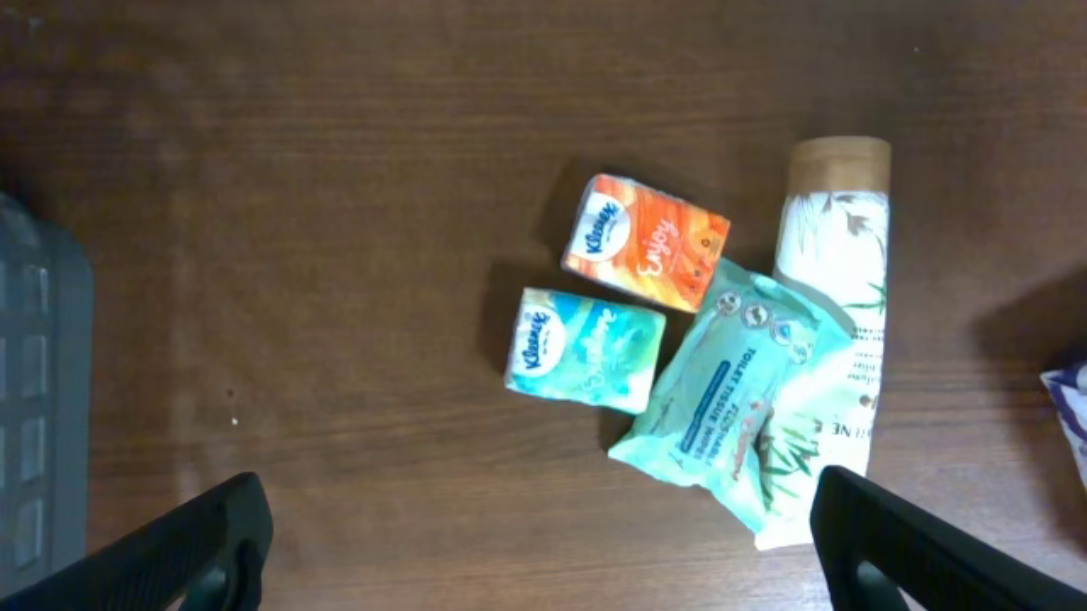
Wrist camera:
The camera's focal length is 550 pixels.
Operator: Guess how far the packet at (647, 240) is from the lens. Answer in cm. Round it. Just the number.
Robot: 28
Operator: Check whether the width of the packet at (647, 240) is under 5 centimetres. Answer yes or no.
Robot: No.
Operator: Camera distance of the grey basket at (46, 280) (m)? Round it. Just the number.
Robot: 0.26
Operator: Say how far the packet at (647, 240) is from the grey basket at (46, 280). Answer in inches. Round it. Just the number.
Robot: 11
